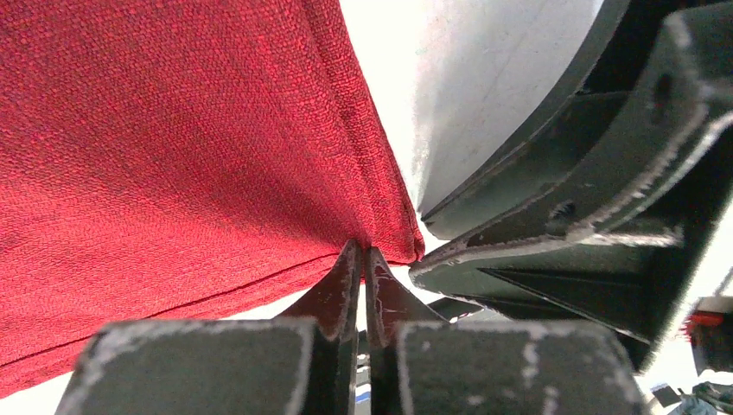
- How much distance separates the camera from the spot at (388, 192)?
Options: 9 cm | 14 cm
- 14 cm
- Which is closer to where the photo was taken from, the spot at (348, 181) or the spot at (75, 125)?
Options: the spot at (75, 125) | the spot at (348, 181)
- the spot at (75, 125)
- Does the spot at (335, 143) sit beyond the 20 cm mark from the camera?
Options: Yes | No
- No
